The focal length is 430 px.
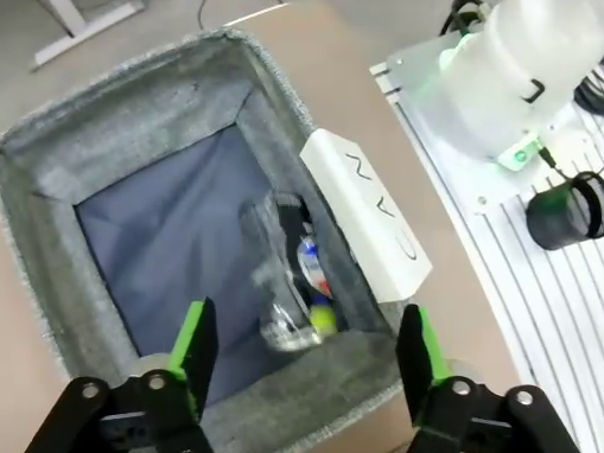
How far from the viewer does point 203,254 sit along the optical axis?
358 mm

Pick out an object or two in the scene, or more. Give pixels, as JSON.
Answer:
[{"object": "dark can", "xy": [302, 275]}, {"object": "basket", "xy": [31, 202]}]

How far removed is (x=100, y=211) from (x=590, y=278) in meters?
0.518

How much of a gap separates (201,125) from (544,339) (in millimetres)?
400

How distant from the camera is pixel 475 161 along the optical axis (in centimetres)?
41.1

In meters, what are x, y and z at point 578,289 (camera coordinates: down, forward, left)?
(0.070, 0.408, -0.308)

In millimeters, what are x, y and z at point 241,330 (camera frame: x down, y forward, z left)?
(85, 344, 49)

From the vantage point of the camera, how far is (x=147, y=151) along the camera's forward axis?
1.154ft

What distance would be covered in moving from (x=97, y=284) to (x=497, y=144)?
0.385 meters

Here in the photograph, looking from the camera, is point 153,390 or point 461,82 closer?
point 153,390

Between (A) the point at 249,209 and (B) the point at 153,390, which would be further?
(A) the point at 249,209

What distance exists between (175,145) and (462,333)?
1.009 ft

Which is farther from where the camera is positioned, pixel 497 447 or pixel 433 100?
pixel 433 100

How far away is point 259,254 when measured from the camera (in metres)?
0.349

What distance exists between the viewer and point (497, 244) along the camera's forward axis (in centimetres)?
40.5

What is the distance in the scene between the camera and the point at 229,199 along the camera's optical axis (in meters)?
0.372

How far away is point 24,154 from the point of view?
0.266 m

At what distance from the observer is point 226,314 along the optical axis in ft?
1.136
